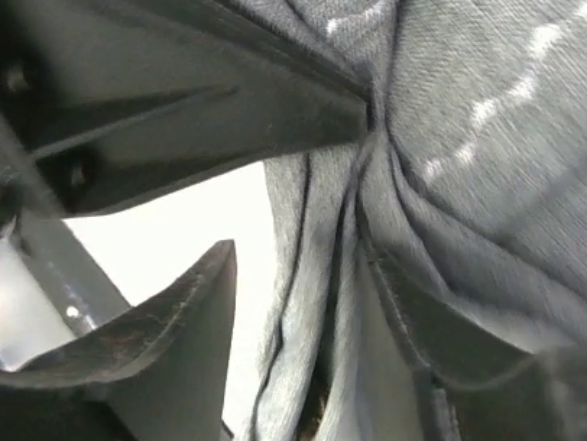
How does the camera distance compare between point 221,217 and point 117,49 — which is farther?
point 221,217

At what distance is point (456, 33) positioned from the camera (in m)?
0.129

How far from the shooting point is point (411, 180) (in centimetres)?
15.8

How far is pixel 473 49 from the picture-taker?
0.419 ft

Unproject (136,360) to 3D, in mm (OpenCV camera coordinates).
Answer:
(-21, 18, 77)

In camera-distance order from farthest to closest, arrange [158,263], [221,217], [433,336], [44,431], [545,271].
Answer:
[158,263] > [221,217] > [545,271] > [433,336] > [44,431]

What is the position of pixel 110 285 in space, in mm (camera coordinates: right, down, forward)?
(-116, 41, 371)

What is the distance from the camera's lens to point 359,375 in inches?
6.99

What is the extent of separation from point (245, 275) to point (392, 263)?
0.128 meters

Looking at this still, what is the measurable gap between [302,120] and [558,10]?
6.3 centimetres

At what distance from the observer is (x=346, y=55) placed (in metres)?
0.142

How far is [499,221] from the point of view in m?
0.143

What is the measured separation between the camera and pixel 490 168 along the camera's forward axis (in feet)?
0.452

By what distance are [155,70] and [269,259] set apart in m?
0.113

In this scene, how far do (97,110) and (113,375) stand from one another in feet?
0.268

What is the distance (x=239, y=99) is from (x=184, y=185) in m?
0.029

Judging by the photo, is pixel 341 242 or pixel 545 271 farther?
pixel 341 242

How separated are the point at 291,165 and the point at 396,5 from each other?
0.054 metres

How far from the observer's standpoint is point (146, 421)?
0.073m

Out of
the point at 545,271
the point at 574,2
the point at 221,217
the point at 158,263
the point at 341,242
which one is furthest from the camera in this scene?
the point at 158,263

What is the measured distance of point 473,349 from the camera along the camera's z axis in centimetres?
7.8

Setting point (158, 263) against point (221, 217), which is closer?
point (221, 217)

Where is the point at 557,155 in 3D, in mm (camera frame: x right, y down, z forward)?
(60, -15, 124)
